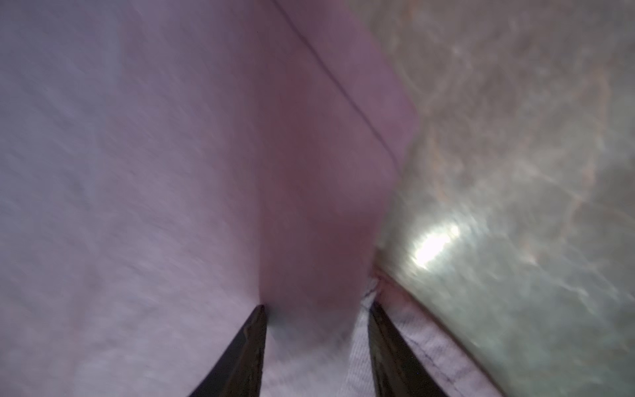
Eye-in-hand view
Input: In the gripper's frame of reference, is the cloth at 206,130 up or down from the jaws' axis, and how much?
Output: Go 2.7 inches up.
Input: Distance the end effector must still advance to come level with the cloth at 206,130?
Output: 1.3 inches or so.
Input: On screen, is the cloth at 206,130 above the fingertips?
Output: Yes.
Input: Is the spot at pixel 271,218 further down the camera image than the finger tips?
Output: No.
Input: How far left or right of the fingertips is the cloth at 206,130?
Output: It's 1.8 inches left.
